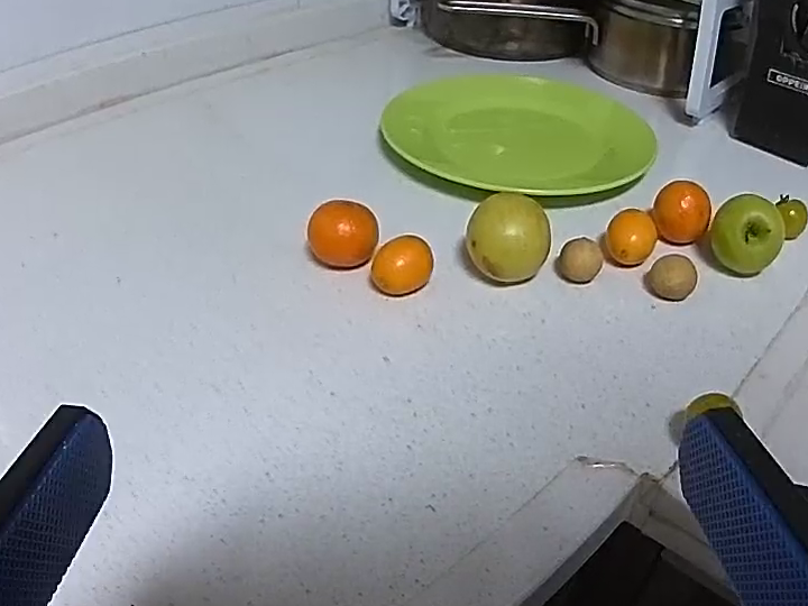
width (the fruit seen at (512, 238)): 4.9 cm
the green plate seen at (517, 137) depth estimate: 56.4 cm
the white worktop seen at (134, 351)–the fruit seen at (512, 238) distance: 21.5 cm
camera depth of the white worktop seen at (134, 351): 34.6 cm
